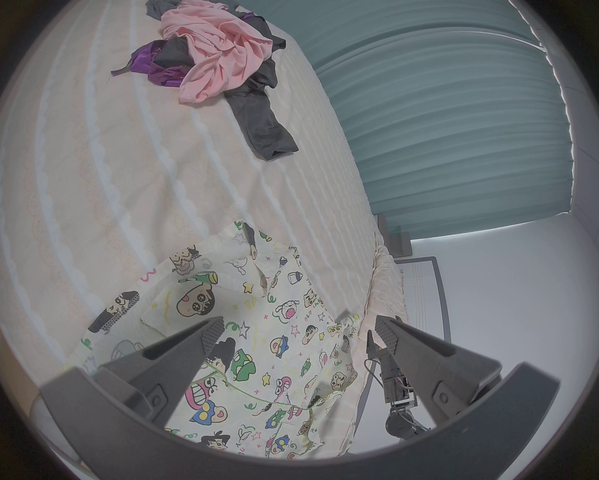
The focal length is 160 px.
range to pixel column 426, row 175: 107 cm.
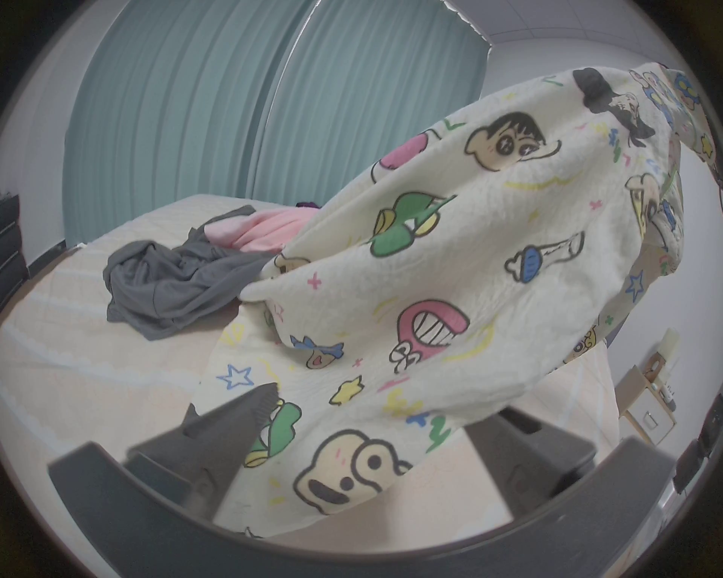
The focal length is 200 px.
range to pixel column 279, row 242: 19 cm.
